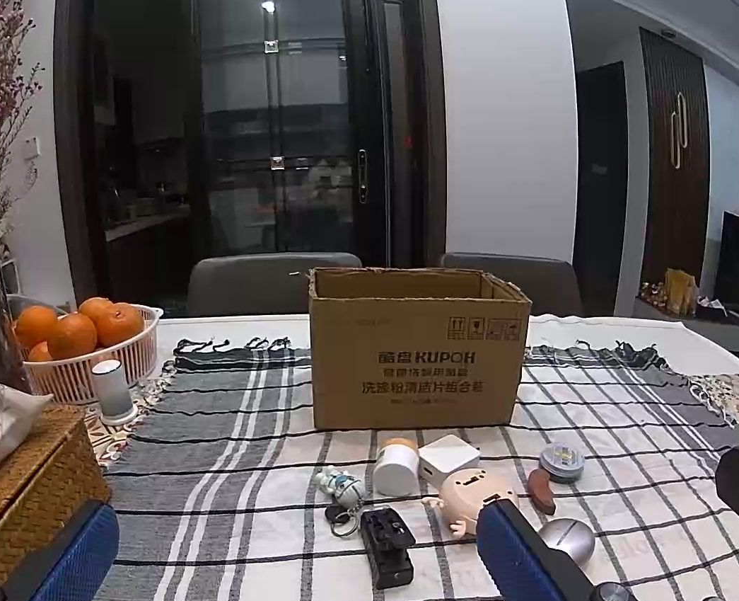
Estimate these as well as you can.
Operator: Which is nearest the camera out of the spot at [647, 272] and the spot at [138, 588]?
1. the spot at [138, 588]
2. the spot at [647, 272]
Robot: 1
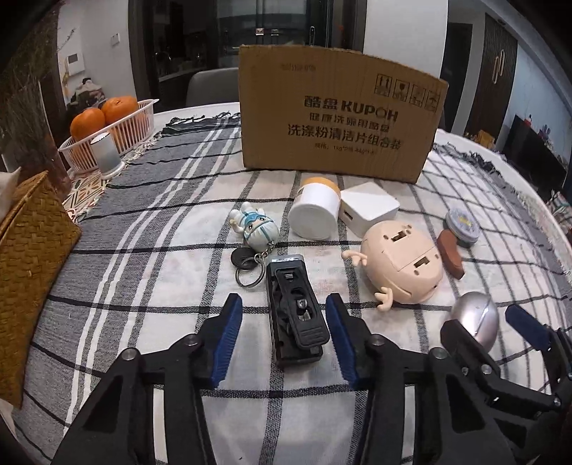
Operator: Which is nearest the camera out of the spot at [268, 188] and the spot at [382, 193]?
1. the spot at [268, 188]
2. the spot at [382, 193]
Robot: 2
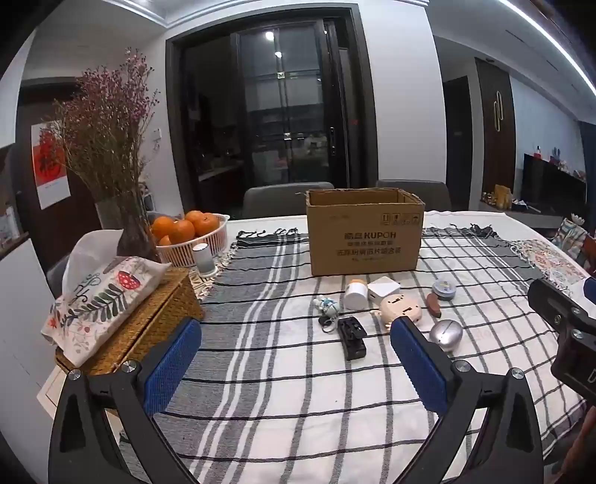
Operator: Which is nearest the camera out of the spot at [246, 241] and the spot at [159, 128]?
1. the spot at [159, 128]
2. the spot at [246, 241]
Robot: 2
